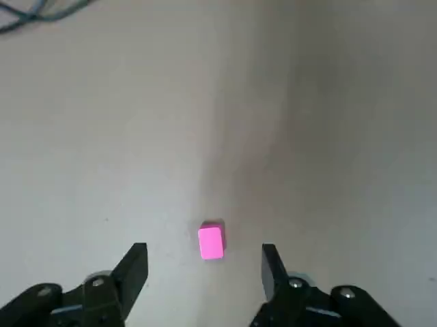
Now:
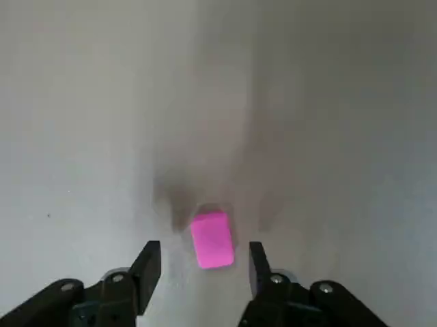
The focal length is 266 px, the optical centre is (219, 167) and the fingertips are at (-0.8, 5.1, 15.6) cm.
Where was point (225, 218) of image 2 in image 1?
[220, 227]
